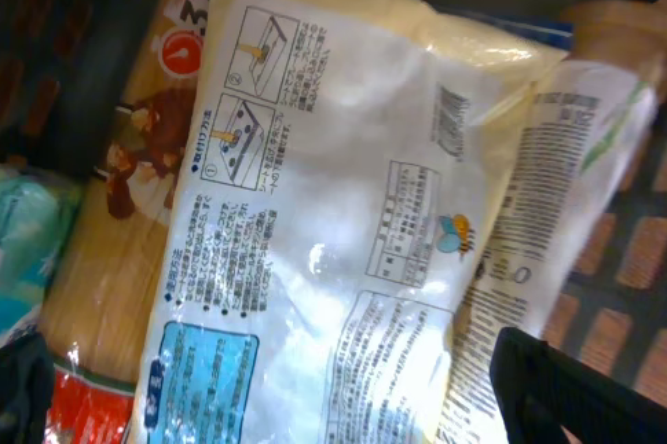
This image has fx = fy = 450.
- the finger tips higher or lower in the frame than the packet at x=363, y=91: lower
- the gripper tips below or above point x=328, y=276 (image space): below
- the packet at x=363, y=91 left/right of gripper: right
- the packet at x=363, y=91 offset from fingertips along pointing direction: 85 mm
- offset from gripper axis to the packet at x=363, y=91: right 32 mm, up 37 mm
